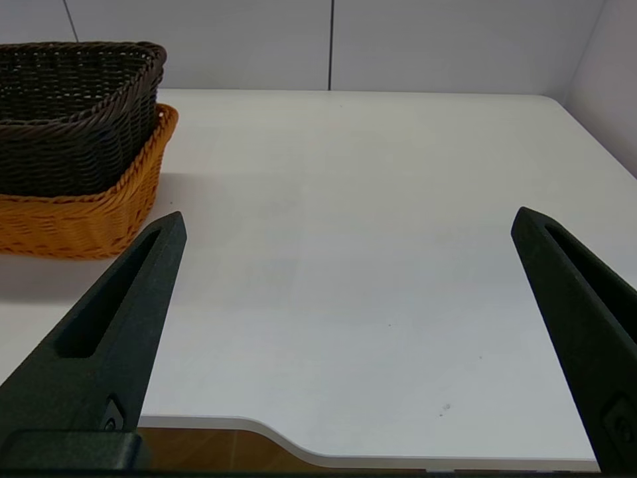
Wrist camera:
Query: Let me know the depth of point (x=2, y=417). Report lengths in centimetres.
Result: 6.3 centimetres
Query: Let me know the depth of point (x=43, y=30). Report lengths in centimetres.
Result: 63.3 centimetres
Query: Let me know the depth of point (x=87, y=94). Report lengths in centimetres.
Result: 46.3 centimetres
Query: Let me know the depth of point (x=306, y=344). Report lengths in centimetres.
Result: 30.2 centimetres
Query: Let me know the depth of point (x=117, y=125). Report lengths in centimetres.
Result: 33.5 centimetres
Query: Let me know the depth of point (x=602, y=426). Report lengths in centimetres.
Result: 8.2 centimetres
